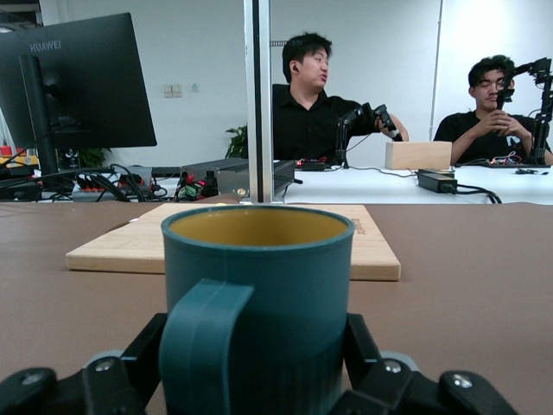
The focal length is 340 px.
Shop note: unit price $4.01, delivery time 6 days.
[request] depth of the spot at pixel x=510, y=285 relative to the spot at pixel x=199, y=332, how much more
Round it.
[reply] 20 cm behind.
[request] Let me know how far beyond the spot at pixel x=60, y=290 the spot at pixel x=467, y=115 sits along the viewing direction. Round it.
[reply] Roughly 155 cm.
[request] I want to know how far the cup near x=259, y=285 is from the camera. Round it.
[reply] Maybe 11 cm.
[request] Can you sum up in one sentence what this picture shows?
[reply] A black gripper is around a teal mug with a yellow inside at a brown table, while two people in black shirts sit in the background among robot arms and electronics.
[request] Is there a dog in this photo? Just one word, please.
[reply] No
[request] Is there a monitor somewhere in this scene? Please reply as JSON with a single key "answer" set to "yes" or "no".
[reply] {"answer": "yes"}
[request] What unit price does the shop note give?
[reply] $4.01 per unit
